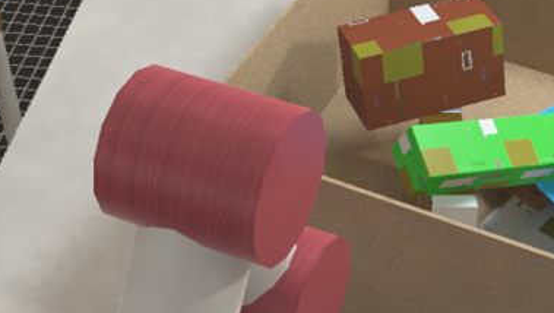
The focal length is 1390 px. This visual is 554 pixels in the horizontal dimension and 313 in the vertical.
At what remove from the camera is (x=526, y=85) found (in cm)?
143.1

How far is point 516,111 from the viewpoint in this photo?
1.40 m

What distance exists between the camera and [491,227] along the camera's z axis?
125.3 centimetres

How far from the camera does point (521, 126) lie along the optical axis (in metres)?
1.17

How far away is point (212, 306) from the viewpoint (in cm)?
88.1

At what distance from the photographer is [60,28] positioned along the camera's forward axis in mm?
2644

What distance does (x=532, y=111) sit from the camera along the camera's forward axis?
4.595 feet

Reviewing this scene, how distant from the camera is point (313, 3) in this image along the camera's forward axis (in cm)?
131.1
